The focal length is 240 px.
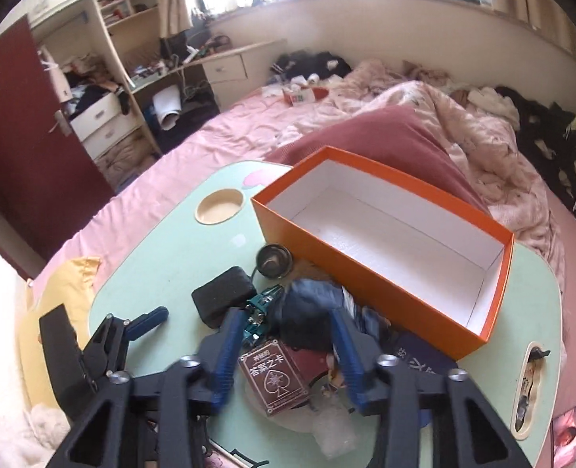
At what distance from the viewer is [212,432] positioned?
15.1 centimetres

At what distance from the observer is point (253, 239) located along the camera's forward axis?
29.3 cm

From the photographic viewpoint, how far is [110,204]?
2.671 ft

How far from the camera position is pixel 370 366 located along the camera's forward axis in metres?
0.070

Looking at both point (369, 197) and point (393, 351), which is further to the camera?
point (369, 197)

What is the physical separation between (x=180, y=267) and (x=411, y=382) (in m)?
0.284

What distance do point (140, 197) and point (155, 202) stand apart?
113 millimetres

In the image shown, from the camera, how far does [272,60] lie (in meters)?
1.250

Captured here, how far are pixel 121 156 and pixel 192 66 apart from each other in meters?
0.889

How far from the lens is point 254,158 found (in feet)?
2.585

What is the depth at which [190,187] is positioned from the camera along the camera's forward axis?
2.475 ft

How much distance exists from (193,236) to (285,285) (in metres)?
0.155

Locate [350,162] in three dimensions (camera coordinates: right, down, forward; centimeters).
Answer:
(7.4, -8.5, 27.4)

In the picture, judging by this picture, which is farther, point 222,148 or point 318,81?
point 318,81

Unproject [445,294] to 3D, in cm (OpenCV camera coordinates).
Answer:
(15.7, 5.7, 19.9)

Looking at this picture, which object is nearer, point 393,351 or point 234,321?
point 234,321

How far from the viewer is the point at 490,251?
189 millimetres

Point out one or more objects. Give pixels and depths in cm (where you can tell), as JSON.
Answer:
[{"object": "dark red door", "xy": [22, 140]}, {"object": "pink-sheeted bed", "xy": [247, 117], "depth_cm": 104.3}, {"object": "drawer desk", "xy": [224, 66], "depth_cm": 119.7}, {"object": "orange box", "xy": [382, 236], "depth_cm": 25.9}]
